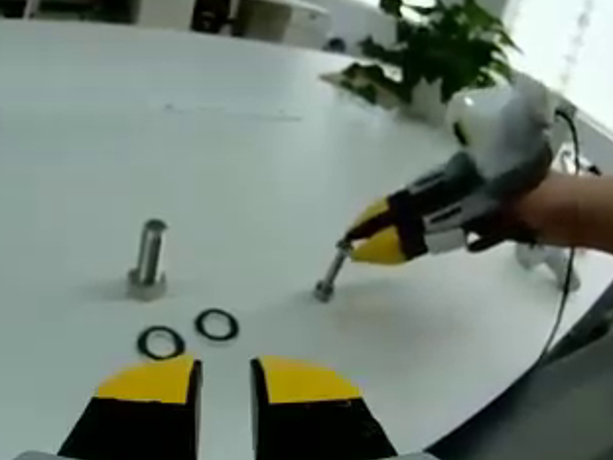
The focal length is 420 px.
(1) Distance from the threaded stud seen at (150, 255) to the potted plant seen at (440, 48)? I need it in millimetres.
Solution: 883 millimetres
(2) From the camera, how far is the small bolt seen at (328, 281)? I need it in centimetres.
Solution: 38.4 centimetres
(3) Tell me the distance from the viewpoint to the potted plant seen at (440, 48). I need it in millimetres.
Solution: 912 millimetres
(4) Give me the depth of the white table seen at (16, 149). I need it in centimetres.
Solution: 39.9 centimetres
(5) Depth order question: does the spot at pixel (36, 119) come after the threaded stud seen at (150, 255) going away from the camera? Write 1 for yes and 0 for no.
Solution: 1
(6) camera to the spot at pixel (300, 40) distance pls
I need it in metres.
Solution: 3.370 metres
